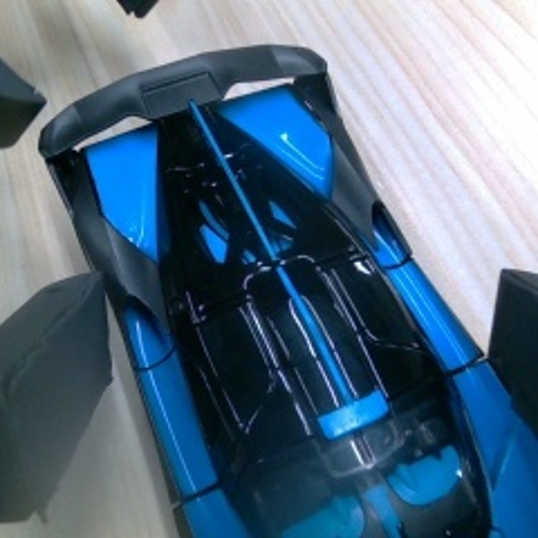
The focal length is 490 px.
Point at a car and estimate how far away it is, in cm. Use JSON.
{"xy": [339, 429], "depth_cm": 8.2}
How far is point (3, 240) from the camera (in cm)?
13.2
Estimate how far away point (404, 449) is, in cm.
8.1
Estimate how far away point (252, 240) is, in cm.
9.4
